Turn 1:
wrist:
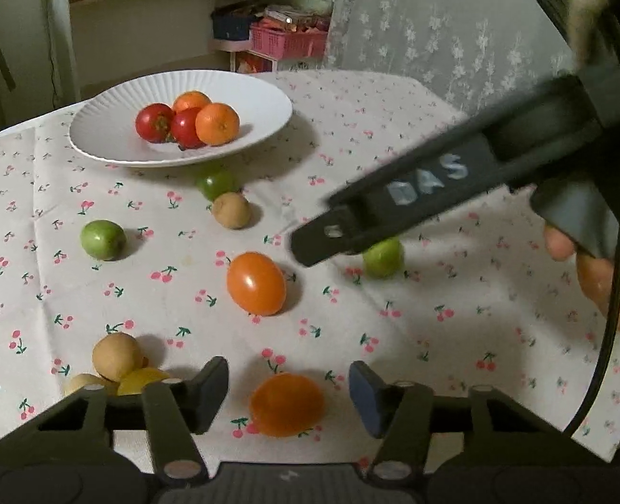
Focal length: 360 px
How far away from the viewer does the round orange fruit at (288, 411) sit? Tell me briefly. Approximately 0.148 m.
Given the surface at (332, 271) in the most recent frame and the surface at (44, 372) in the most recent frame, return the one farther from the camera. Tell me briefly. Probably the surface at (332, 271) in the most recent frame.
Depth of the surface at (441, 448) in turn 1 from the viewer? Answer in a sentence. That's 0.162 m.
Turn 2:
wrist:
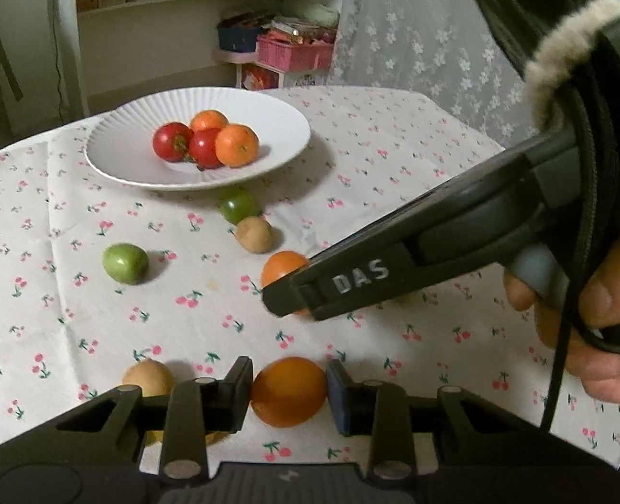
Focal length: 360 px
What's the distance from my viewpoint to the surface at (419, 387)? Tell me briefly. About 0.195 m.
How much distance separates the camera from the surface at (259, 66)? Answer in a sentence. The depth is 1.257 m.
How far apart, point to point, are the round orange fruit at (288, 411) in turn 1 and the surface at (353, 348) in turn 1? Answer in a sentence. I get 0.062 m.
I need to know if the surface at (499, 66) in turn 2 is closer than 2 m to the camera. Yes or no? yes
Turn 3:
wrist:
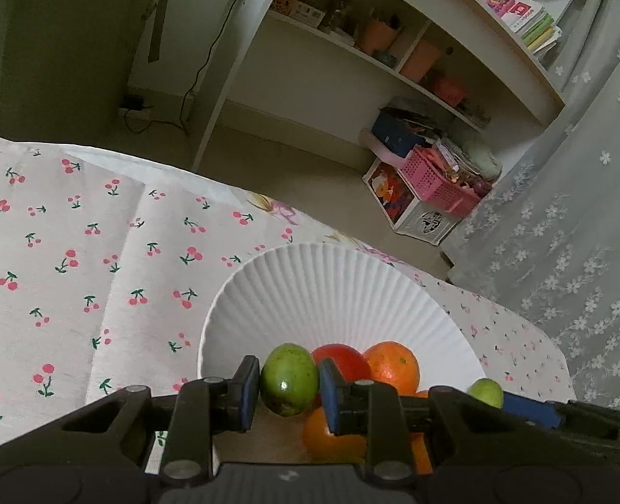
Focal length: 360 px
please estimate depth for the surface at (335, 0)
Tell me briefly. Roughly 0.876 m from the viewpoint.
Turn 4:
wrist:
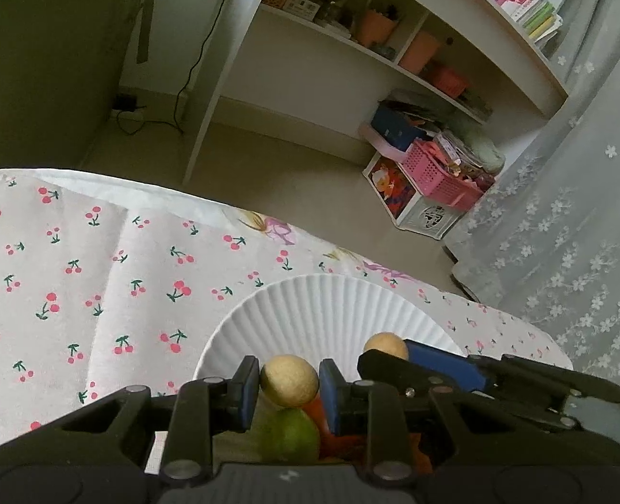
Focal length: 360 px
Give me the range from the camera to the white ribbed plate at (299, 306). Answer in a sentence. That's 0.205 m.
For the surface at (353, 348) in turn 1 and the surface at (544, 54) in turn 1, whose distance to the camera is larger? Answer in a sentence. The farther one is the surface at (544, 54) in turn 1.
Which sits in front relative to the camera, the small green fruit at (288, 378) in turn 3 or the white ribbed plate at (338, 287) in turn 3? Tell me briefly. The small green fruit.
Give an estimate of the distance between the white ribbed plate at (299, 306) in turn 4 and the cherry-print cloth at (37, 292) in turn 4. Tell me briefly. ~0.160 m
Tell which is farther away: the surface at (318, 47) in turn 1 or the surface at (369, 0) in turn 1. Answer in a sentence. The surface at (318, 47) in turn 1 is farther.
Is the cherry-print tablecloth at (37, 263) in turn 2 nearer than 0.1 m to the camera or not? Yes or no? no
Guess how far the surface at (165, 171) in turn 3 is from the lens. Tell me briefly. About 0.279 m from the camera.
